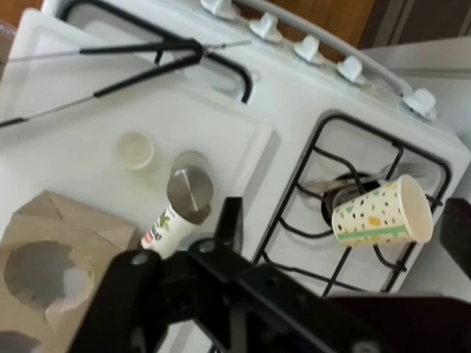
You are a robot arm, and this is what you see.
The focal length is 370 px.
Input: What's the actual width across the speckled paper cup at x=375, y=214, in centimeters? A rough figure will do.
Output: Approx. 7cm
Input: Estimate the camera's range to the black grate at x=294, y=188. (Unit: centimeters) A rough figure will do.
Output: Approx. 53cm
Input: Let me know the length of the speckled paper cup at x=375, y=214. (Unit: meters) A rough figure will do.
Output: Approx. 0.13m
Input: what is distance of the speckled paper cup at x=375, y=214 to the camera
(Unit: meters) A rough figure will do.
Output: Approx. 0.46m
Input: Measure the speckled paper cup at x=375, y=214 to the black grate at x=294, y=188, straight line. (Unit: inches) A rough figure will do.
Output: Approx. 5in
